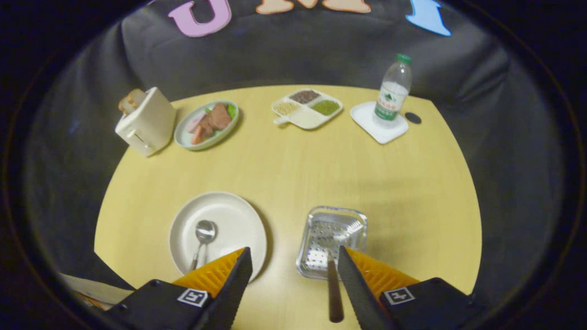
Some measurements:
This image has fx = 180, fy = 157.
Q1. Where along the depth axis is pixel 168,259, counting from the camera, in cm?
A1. around 28.5 cm

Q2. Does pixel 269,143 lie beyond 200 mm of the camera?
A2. yes

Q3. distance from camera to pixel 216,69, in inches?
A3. around 23.1 in

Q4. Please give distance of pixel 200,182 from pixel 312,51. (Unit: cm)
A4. around 55.4 cm

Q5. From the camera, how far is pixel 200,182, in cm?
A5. around 39.1 cm

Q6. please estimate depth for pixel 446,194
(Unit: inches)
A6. around 11.4 in

